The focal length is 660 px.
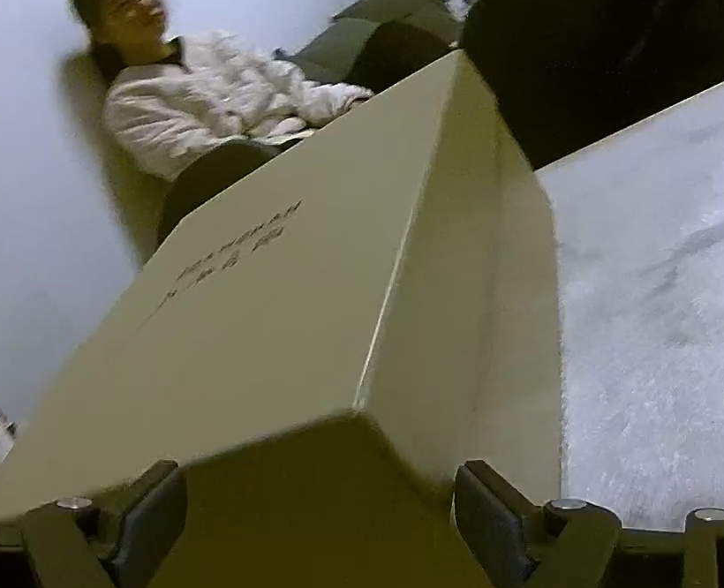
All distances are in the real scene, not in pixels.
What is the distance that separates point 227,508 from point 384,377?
0.05 metres

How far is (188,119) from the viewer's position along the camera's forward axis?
1223 millimetres

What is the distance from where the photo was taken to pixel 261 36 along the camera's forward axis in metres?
1.95

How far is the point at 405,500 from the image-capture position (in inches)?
5.27

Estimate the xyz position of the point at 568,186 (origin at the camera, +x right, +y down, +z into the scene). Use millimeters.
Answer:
(135, -71, 416)

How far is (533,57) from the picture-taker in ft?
2.45

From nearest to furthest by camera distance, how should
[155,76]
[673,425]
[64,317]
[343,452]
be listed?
[343,452], [673,425], [64,317], [155,76]

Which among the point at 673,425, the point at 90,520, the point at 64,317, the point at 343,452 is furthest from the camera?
the point at 64,317

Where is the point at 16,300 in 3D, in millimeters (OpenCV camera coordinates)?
(-580, 7, 1007)

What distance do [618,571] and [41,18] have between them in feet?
4.96

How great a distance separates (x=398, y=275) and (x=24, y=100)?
125.1cm

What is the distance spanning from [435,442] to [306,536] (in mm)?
37

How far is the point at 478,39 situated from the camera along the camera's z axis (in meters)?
0.77

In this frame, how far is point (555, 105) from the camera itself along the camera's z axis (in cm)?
75.2

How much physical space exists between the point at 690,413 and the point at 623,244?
12.7 cm

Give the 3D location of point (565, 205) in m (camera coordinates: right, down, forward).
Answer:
(0.127, -0.056, 0.397)

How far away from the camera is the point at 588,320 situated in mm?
304

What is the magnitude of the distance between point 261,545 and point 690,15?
0.69 metres

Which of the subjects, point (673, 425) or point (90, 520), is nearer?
point (90, 520)

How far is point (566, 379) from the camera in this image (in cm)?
28.4

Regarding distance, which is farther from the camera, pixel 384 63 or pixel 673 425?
pixel 384 63

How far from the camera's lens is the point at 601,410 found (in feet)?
0.84
